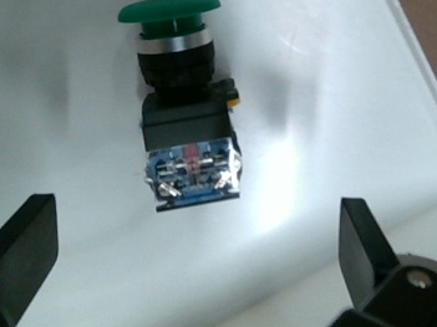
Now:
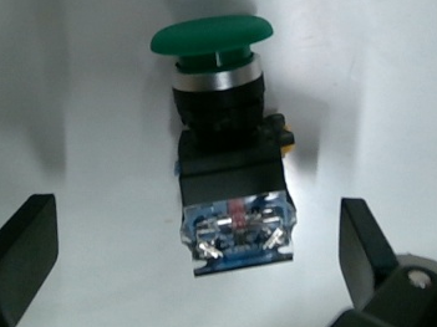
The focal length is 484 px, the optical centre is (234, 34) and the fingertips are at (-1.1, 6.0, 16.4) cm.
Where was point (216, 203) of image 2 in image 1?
[173, 148]
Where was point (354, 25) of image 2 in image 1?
[292, 2]
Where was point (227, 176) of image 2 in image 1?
[183, 125]
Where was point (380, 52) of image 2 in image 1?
[315, 25]
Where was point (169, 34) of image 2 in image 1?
[135, 7]
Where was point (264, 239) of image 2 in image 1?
[215, 179]
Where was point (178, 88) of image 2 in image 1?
[141, 52]
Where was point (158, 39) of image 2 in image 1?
[125, 11]
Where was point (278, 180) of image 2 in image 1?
[225, 129]
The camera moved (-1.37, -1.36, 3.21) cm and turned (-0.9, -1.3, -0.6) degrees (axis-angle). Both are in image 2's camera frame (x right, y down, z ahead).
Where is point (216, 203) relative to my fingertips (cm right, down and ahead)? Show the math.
Match in image 1: (173, 148)
Lens distortion: small
Without the rotation = (173, 148) rotated by (0.9, 1.3, 0.6) degrees = (183, 139)
Disparity in y = 139 - 203 = -64 px
Pixels from centre = 139 - 34 = 105 px
Depth = (focal length · move down - pixels from centre · move ahead) / disparity = (484 · (-1.36) - 105 · 3.21) / (-64) = (-658.24 - 337.05) / (-64) = -995.29 / (-64) = 15.6 cm
Right of the camera = (x - centre x) · depth / focal length = (216 - 234) · 15.6 / 484 = -0.6 cm
Down from the camera = (y - centre y) · depth / focal length = (203 - 34) · 15.6 / 484 = 5.4 cm
From the fingertips = (right, down, depth) - fingertips = (-0.6, 5.4, 15.6) - (-1.1, 6.0, 16.4) = (0.5, -0.6, -0.8) cm
Would closing now pinch that exact spot? yes
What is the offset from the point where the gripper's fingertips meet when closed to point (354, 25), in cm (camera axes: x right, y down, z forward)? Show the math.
Match in image 1: (292, 2)
Lens distortion: small
Without the rotation = (292, 2) rotated by (0.9, 1.3, 0.6) degrees = (304, -5)
Disparity in x = 304 - 354 = -50 px
Pixels from centre = 304 - 234 = 70 px
Depth = (focal length · move right - pixels from centre · move ahead) / disparity = (484 · (-1.37) - 70 · 3.21) / (-50) = (-663.08 - 224.7) / (-50) = -887.78 / (-50) = 17.8 cm
Right of the camera = (x - centre x) · depth / focal length = (354 - 234) · 17.8 / 484 = 4.4 cm
Down from the camera = (y - centre y) · depth / focal length = (25 - 34) · 17.8 / 484 = -0.3 cm
From the fingertips = (right, down, depth) - fingertips = (4.4, -0.3, 17.8) - (-1.1, 6.0, 16.4) = (5.5, -6.3, 1.4) cm
Would closing now pinch that exact spot? no
